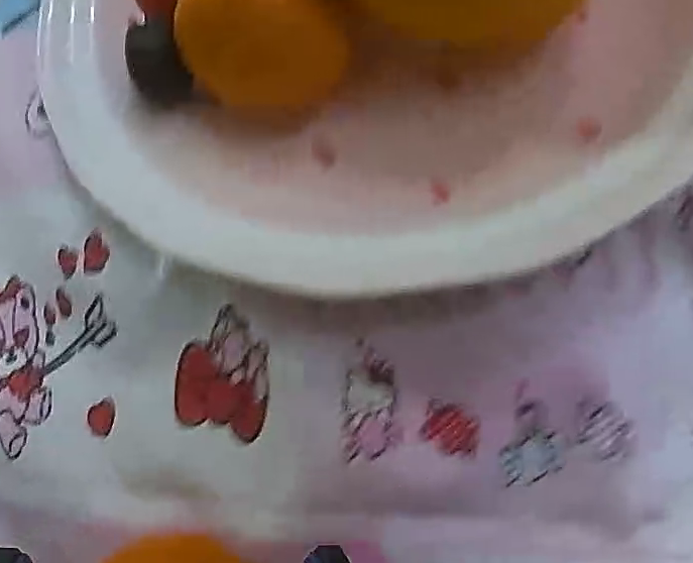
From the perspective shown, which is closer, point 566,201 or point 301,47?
point 566,201

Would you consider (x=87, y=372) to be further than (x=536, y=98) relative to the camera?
Yes

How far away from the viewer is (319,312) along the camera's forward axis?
0.466 ft

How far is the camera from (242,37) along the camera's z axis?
0.436ft

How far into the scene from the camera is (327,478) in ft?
0.44

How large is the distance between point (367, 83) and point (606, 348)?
0.08m

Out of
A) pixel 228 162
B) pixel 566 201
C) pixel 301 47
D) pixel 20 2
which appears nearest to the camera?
pixel 566 201

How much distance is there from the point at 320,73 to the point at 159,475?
10.6 centimetres

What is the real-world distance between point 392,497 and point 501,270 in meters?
0.06

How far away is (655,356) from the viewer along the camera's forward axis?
0.387 ft

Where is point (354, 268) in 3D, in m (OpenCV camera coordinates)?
(0.002, -0.002, 0.119)

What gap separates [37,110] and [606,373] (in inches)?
6.62

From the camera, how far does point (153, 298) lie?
154 mm

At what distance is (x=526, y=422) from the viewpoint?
123 millimetres

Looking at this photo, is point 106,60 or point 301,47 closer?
point 301,47

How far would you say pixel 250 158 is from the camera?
0.16 metres

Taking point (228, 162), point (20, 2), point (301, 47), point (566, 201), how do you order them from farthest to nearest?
1. point (20, 2)
2. point (228, 162)
3. point (301, 47)
4. point (566, 201)

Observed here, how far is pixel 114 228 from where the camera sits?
0.16 meters

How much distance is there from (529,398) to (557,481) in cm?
1.8

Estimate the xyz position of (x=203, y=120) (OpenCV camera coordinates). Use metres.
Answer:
(-0.037, -0.045, 0.164)

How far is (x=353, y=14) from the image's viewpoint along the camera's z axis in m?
0.13

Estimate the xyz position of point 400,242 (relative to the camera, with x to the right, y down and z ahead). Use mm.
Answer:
(11, -8, 121)

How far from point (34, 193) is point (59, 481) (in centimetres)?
8.6
